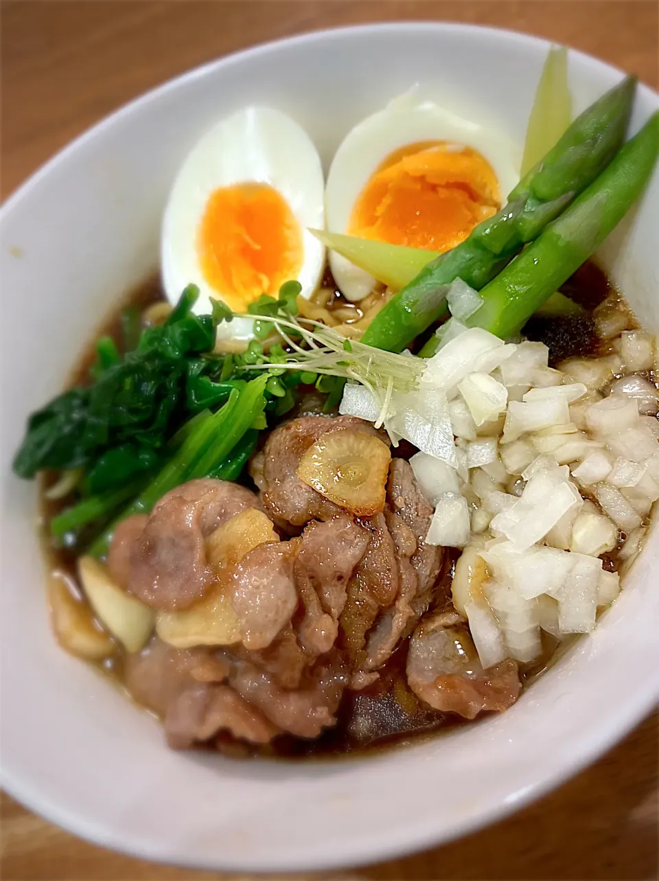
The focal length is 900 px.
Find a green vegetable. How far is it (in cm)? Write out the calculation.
Position in the image: (510, 220)
Edge pixels: (378, 346), (634, 87)
Apparent size = sqrt((634 - 378)^2 + (346 - 87)^2) = 364 px
Real size ≈ 7.9 cm
Distance = focal length * real size / apparent size = 900 * 7.9 / 364 = 19.5 cm
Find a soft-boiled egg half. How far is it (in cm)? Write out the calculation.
Position in the image: (244, 214)
Edge pixels: (220, 334), (277, 110)
Apparent size = sqrt((277 - 220)^2 + (334 - 110)^2) = 231 px
Real size ≈ 5.9 cm
Distance = focal length * real size / apparent size = 900 * 5.9 / 231 = 23.0 cm
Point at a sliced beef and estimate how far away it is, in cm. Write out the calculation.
Position in the image: (176, 542)
Edge pixels: (130, 592), (230, 483)
Apparent size = sqrt((230 - 130)^2 + (592 - 483)^2) = 148 px
Real size ≈ 3.1 cm
Distance = focal length * real size / apparent size = 900 * 3.1 / 148 = 18.9 cm
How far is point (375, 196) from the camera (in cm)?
22.2
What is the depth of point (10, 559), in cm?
21.3
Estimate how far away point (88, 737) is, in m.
0.188
